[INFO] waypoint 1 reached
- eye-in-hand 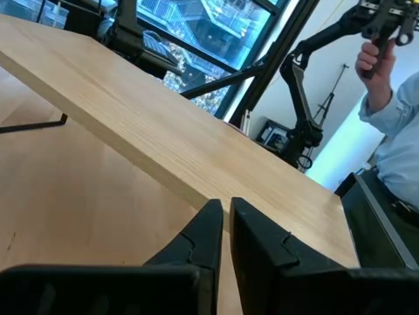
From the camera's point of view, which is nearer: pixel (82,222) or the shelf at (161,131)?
The shelf at (161,131)
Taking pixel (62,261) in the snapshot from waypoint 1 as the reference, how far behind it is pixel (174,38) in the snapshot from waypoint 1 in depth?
282.1 centimetres
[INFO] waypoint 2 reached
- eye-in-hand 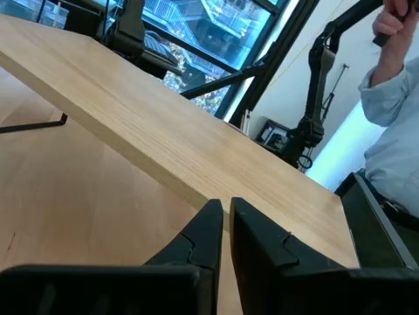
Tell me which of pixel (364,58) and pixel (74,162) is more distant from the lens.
Pixel (364,58)
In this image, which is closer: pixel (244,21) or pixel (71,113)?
Pixel (71,113)
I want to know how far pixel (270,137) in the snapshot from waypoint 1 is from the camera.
373.3 centimetres
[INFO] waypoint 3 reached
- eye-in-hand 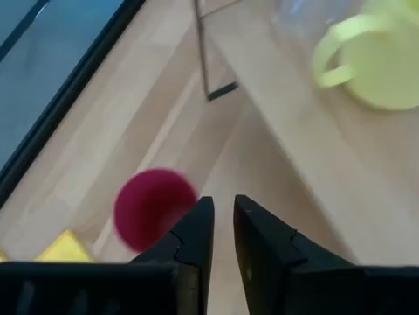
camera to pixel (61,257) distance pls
35.4 centimetres
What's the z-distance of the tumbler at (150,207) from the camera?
30.5 centimetres
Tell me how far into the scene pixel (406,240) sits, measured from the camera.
20.6 centimetres
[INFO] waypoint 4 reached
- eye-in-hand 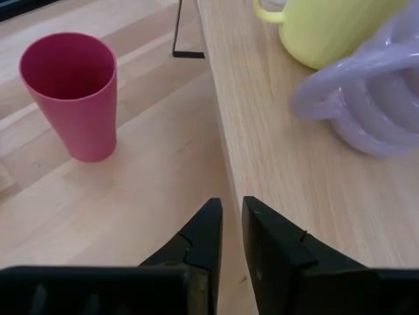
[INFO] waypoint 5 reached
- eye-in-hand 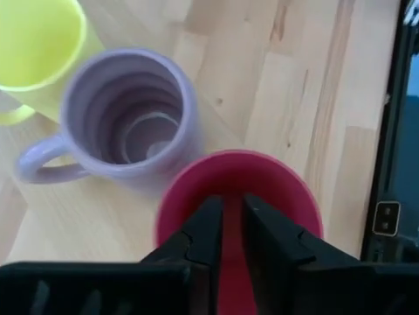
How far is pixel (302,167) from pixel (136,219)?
25.9 centimetres
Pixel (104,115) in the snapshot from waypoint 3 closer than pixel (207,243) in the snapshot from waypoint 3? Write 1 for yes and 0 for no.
0
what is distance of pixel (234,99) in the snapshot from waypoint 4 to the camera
23.7 centimetres
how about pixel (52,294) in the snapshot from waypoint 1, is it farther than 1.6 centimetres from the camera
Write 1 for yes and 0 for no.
1
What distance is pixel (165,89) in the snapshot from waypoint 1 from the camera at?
36.0 centimetres
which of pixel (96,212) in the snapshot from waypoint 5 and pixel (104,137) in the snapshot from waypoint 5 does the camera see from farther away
Pixel (96,212) in the snapshot from waypoint 5
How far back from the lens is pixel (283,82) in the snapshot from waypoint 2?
341.7 centimetres
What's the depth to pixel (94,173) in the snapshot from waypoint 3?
39.6 centimetres
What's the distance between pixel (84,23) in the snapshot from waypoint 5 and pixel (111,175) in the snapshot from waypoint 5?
11.2 centimetres
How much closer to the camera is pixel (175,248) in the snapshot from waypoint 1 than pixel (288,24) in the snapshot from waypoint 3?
21.5 centimetres
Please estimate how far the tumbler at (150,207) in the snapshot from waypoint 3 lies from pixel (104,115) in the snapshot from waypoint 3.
19.6 centimetres
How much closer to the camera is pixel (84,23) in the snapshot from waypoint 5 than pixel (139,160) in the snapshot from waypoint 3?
20.5 centimetres
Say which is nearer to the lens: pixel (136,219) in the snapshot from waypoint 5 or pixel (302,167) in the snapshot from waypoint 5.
Pixel (136,219) in the snapshot from waypoint 5
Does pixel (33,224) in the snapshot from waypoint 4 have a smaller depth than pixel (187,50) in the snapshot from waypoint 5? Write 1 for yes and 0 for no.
1
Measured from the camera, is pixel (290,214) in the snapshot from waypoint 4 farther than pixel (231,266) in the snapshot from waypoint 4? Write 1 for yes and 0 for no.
0
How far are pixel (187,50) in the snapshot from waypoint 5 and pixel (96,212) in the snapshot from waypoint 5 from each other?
30.8 centimetres
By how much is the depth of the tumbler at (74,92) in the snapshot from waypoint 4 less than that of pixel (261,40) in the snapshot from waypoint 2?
290.9 centimetres
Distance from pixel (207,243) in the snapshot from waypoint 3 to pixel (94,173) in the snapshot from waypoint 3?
36.5 centimetres
